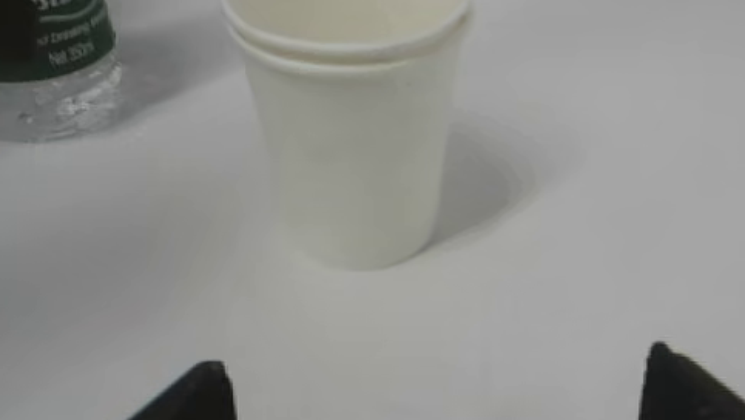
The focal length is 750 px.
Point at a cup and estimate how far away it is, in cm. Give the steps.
Position in the image: (346, 101)
Edge pixels: (262, 123), (455, 69)
Apparent size = √((455 − 262)² + (123 − 69)²) = 200 px
Physical size ≈ 5.8 cm
Distance from the camera = focal length × physical size / apparent size = 750 × 5.8 / 200 = 21.8 cm
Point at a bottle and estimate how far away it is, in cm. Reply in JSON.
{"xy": [34, 11], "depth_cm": 26.6}
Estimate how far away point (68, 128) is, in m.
0.300
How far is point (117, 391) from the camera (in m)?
0.216
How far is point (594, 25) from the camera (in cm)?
39.5
